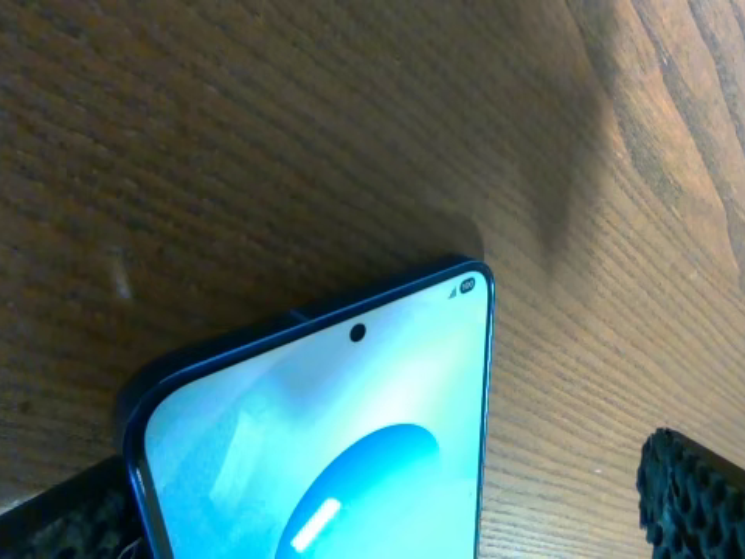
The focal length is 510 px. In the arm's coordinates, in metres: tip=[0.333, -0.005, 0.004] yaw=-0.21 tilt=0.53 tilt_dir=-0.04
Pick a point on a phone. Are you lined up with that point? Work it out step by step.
Phone: pixel (301, 426)
Where the gripper would land: (386, 425)
Gap right in the image ≈ -0.018 m
Gap up in the image ≈ 0.007 m
Image right, in the arm's axes = (cos(yaw), sin(yaw)) = (cos(-0.21), sin(-0.21)) = (0.978, -0.208)
Image up, in the arm's axes = (-sin(yaw), cos(yaw)) = (0.208, 0.978)
Move = gap right × image right + gap up × image up = -0.018 × (0.978, -0.208) + 0.007 × (0.208, 0.978) = (-0.016, 0.011) m
Goal = tip + move = (0.333, -0.005) + (-0.016, 0.011) = (0.317, 0.006) m
Length of the move = √((-0.016)² + 0.011²) = 0.019 m
Lined up (within 0.02 m)? 0.019 < 0.02, so yes
